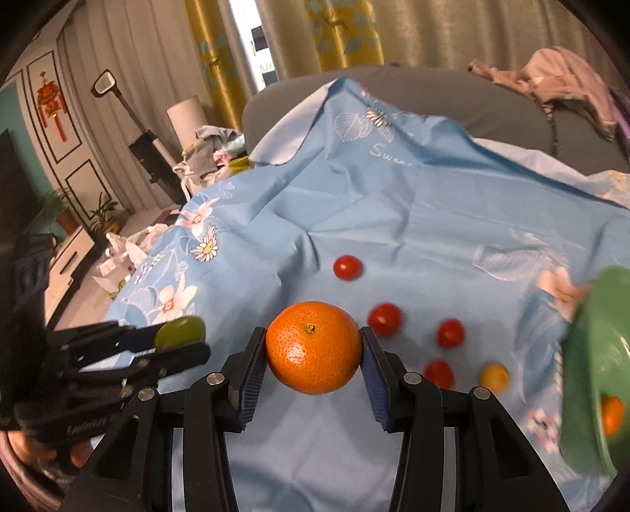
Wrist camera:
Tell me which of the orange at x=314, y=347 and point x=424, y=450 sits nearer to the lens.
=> point x=424, y=450
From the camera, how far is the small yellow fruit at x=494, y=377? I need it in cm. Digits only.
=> 13.4
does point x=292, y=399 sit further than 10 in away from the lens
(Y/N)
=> N
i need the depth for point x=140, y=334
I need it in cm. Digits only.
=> 14.0
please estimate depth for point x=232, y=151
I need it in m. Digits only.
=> 0.611
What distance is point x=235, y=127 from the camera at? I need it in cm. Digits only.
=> 96.6
